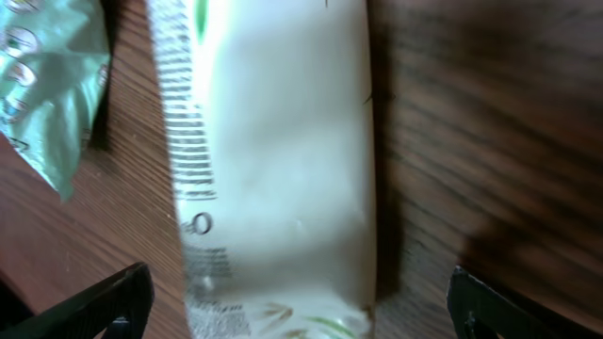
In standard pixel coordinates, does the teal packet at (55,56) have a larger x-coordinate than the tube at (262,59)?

no

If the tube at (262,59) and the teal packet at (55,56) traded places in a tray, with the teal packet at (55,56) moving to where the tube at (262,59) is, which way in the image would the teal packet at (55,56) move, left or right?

right

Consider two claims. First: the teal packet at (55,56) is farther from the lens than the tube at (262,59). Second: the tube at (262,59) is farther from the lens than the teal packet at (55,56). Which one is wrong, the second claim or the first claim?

the second claim

